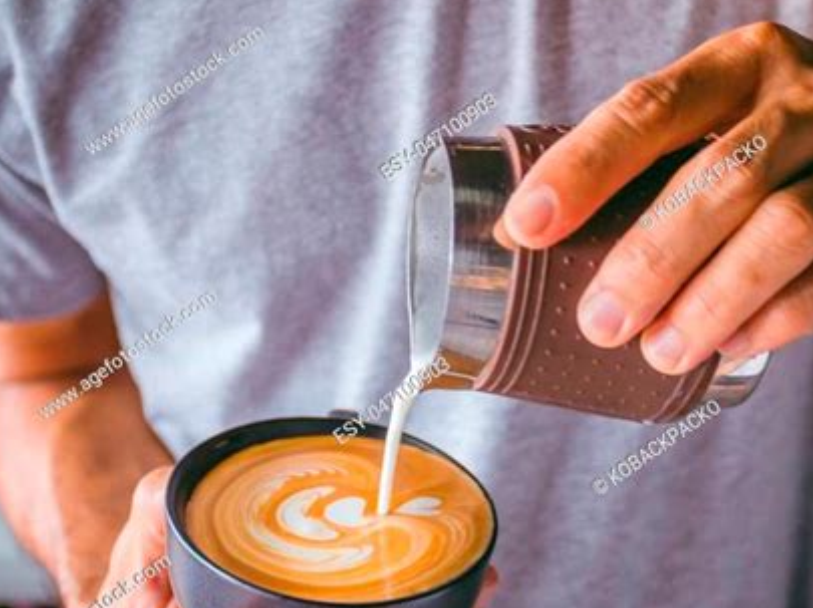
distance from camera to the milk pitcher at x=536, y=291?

approximately 54.6 cm

